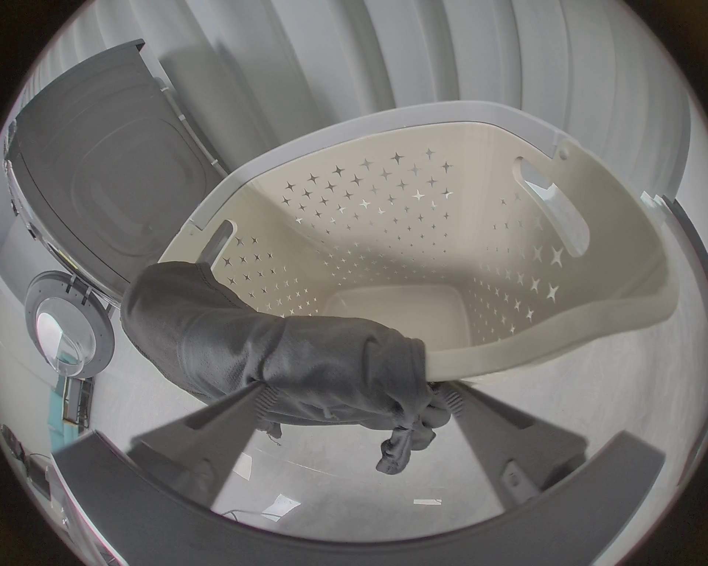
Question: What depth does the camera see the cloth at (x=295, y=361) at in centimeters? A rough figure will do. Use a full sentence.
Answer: Seen from the camera, the cloth at (x=295, y=361) lies at a depth of 8cm.

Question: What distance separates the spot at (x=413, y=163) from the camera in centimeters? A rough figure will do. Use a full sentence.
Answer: From where the picture was taken, the spot at (x=413, y=163) is about 22cm away.

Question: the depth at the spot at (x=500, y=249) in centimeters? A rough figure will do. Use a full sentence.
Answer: The camera's distance to the spot at (x=500, y=249) comes out to 20cm.

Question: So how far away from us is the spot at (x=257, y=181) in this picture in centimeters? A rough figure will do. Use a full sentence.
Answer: The spot at (x=257, y=181) has a depth from the camera of 26cm.

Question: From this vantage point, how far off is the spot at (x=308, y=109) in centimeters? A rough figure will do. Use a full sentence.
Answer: Relative to the camera, the spot at (x=308, y=109) sits at a depth of 42cm.

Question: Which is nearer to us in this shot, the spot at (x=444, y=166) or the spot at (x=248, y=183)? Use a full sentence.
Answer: Measured from the camera, the closer of the spot at (x=444, y=166) and the spot at (x=248, y=183) is the spot at (x=444, y=166).

